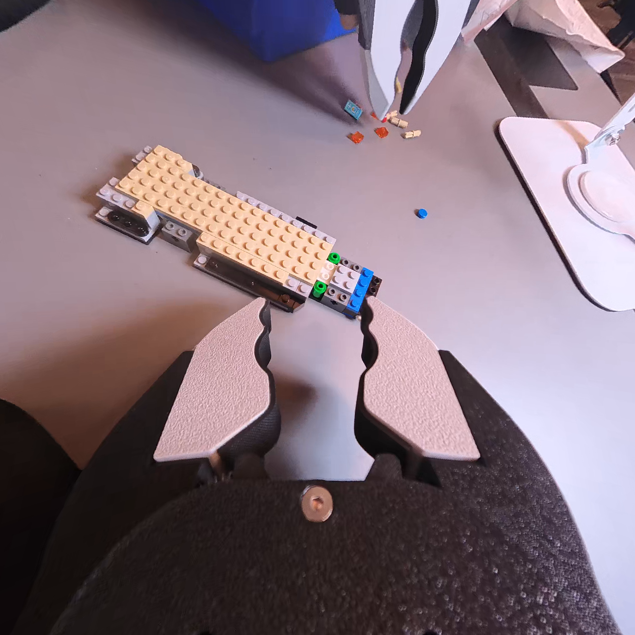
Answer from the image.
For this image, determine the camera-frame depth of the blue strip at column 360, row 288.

Its depth is about 6.8in.

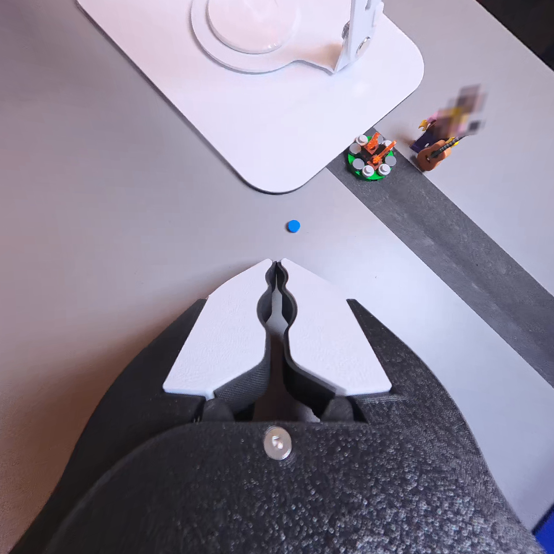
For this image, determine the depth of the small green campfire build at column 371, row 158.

Its depth is about 6.3in.

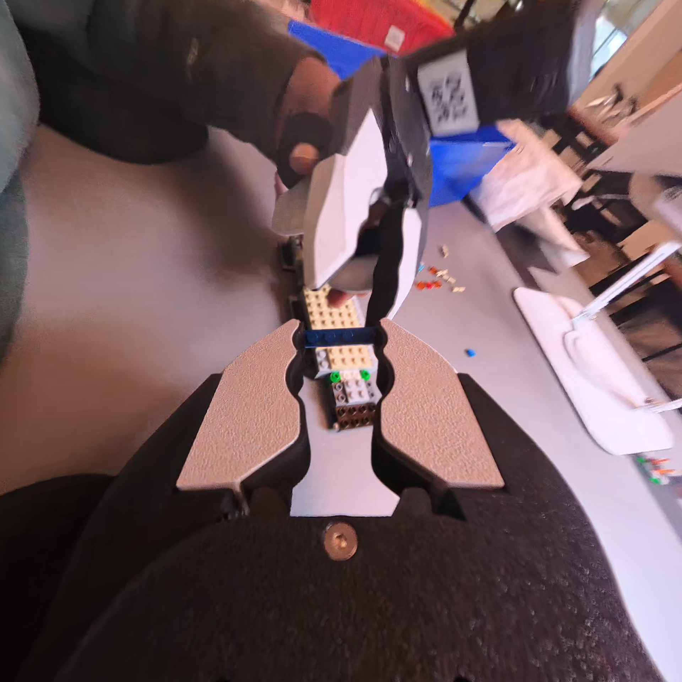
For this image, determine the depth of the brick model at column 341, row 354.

Its depth is about 8.1in.

